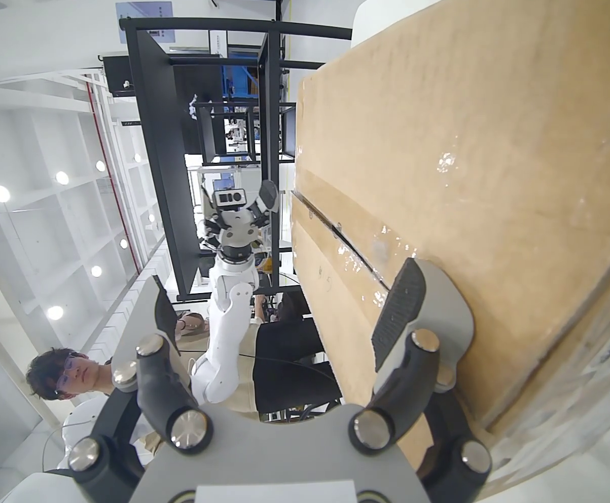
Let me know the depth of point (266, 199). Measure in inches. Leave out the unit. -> 16.4
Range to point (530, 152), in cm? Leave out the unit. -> 5.7
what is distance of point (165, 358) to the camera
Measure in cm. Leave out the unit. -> 7.2
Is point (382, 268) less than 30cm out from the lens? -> yes
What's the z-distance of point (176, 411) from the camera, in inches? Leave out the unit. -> 2.3
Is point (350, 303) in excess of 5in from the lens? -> yes
